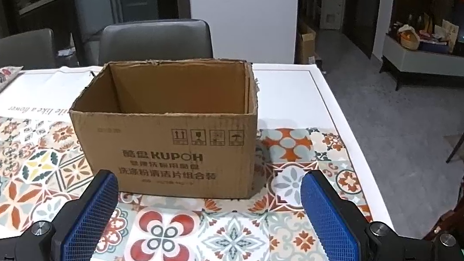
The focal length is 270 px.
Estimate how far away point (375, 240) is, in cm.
6.6
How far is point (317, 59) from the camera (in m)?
1.826
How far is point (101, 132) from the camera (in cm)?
31.7
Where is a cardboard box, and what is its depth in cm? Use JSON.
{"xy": [168, 141], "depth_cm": 31.3}
